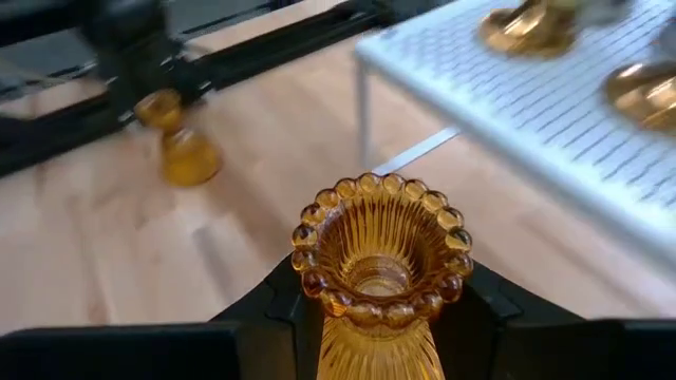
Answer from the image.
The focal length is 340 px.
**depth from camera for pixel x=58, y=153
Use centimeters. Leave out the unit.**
43.5

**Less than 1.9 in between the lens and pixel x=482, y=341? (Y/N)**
N

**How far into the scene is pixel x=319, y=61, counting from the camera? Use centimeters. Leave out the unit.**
53.9

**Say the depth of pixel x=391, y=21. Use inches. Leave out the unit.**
22.5

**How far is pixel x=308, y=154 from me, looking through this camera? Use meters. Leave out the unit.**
0.404

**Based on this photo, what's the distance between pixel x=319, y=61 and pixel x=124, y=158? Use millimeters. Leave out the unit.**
307

